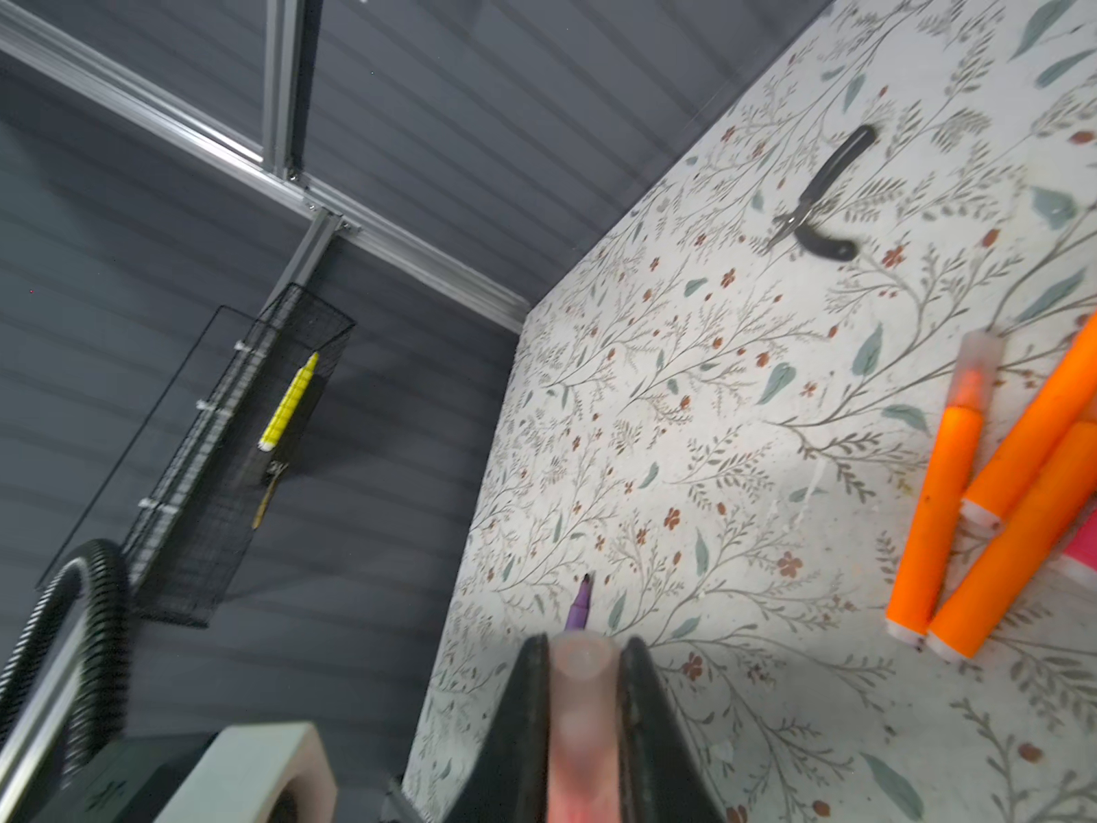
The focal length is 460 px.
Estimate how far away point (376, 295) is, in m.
0.804
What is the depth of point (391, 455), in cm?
73.9
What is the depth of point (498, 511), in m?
0.652
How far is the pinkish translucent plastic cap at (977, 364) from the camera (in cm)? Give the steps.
Physical size ~ 3.5 cm
Endpoints: (966, 407), (986, 331)
Size in the image = sqrt((986 - 966)**2 + (407 - 331)**2) = 79 px
Distance from the camera = focal length * physical size / size in the image = 460 * 3.5 / 79 = 20.4 cm
